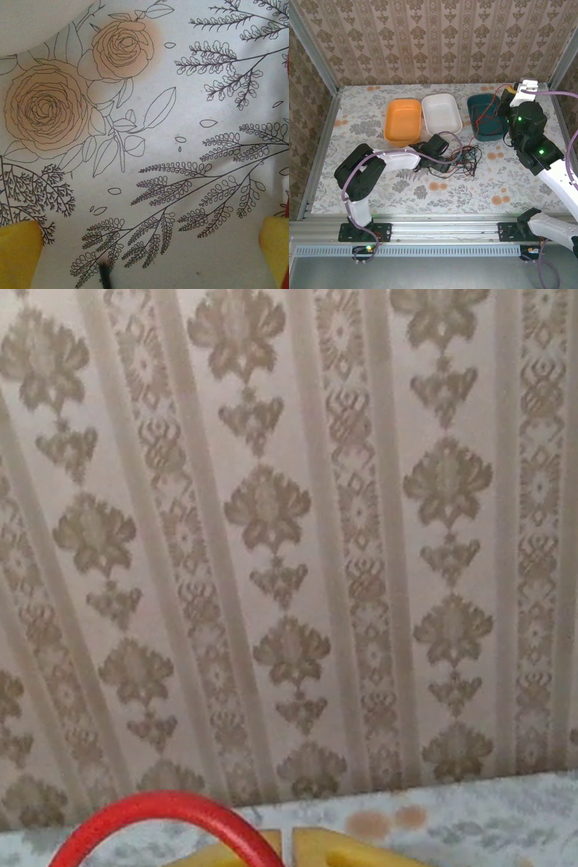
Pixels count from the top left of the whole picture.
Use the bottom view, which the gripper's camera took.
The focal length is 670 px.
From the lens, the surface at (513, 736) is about 63.5 cm away.
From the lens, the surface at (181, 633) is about 58.1 cm away.
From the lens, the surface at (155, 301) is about 46.6 cm away.
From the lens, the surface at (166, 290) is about 46.3 cm away.
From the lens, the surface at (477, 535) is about 54.4 cm away.
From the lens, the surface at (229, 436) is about 50.7 cm away.
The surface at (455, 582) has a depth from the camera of 56.3 cm.
